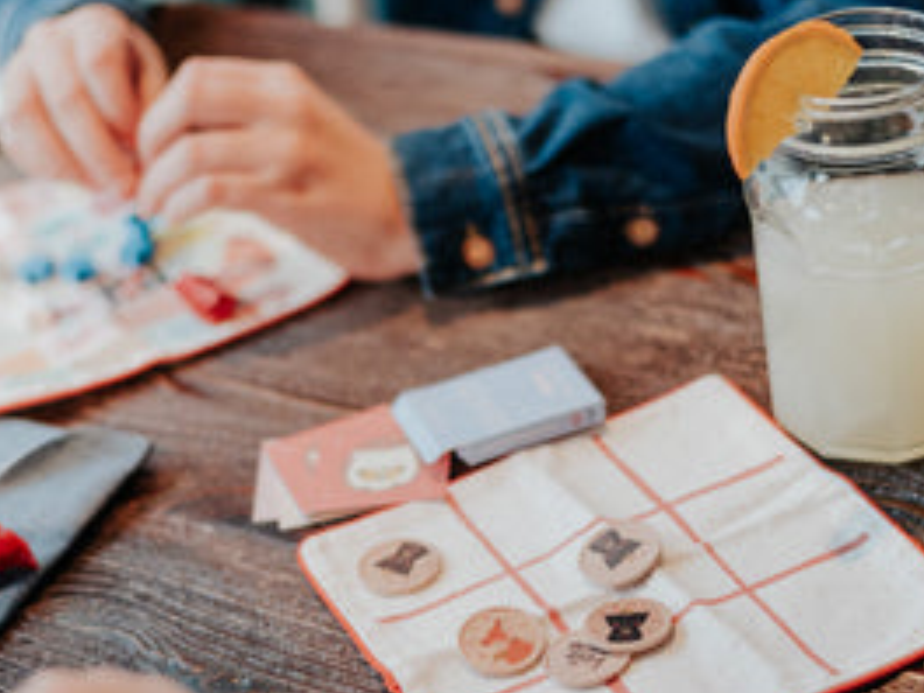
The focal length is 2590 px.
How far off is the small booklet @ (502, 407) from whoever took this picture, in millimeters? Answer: 839
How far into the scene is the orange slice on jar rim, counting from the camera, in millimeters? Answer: 766
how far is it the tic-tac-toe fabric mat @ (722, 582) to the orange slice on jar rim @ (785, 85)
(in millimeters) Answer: 148
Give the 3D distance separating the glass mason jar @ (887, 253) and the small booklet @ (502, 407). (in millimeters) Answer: 136
